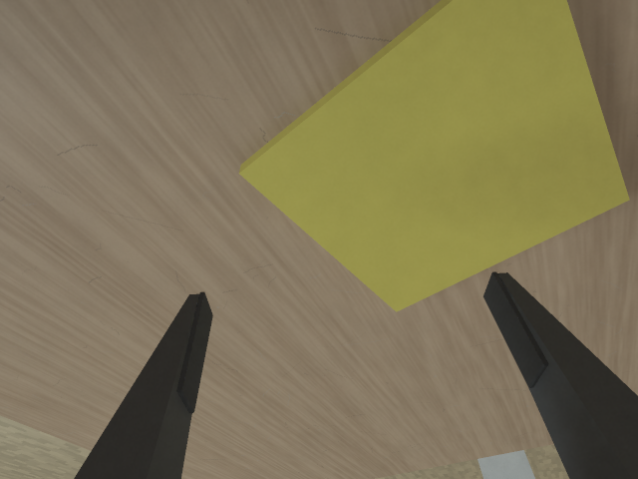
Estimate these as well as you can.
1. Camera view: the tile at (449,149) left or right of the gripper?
Right
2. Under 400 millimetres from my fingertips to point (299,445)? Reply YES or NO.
YES
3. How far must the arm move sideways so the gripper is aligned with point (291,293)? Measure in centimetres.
2.1 centimetres to the left
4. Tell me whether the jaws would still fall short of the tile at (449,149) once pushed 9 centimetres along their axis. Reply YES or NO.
NO
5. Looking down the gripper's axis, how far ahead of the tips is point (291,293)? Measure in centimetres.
Approx. 5.1 centimetres
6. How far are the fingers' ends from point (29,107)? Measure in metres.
Approx. 0.122 metres
